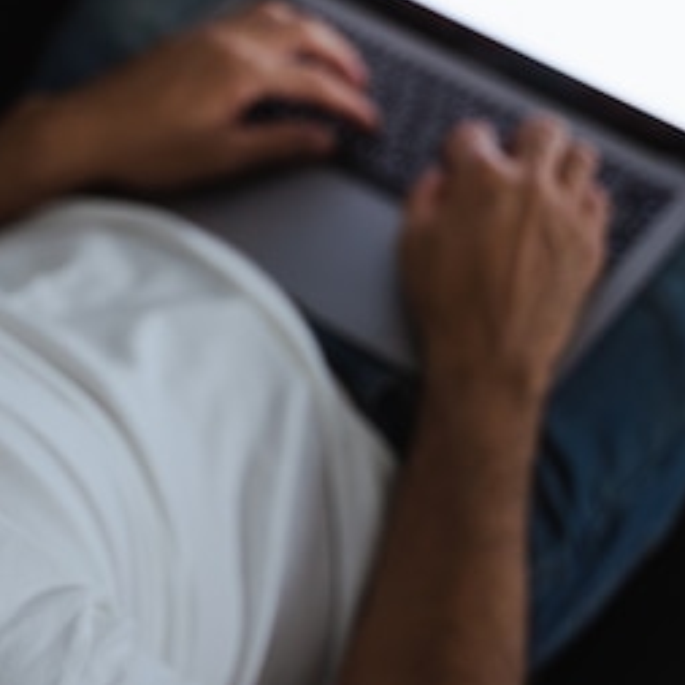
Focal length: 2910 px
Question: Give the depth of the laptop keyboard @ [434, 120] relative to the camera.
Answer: 158.4 cm

